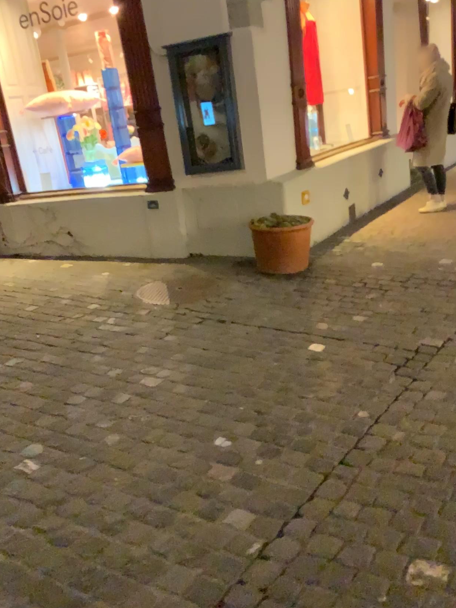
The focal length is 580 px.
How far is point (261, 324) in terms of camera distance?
3688 mm

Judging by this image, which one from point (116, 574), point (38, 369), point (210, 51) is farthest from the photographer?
point (210, 51)

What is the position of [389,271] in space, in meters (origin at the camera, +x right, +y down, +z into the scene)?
(1.25, -0.25, 4.52)

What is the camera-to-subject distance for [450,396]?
2.65 meters

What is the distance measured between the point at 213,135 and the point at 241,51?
0.69 meters

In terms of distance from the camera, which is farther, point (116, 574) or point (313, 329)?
point (313, 329)

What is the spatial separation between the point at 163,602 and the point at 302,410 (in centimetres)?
118

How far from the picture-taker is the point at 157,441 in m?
2.51

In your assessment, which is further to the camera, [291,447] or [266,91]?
[266,91]

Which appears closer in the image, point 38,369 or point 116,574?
point 116,574

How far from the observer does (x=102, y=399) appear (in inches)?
115

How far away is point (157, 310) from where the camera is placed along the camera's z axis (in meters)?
4.12

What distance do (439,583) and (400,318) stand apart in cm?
212

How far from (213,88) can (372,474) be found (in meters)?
3.66

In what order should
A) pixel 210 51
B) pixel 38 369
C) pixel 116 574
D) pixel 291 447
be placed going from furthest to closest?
pixel 210 51 > pixel 38 369 > pixel 291 447 > pixel 116 574

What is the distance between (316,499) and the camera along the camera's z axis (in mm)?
2060

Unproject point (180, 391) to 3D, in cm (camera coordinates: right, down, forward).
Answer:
(-24, 44, 292)

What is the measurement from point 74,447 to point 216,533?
869mm

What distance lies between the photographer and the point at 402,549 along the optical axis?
1.76m

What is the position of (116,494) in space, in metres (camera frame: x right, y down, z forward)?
(-0.42, 0.72, 2.18)

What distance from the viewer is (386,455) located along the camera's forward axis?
228 centimetres

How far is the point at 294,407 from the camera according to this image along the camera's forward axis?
2.70 meters

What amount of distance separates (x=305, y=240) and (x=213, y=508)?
3.00 m
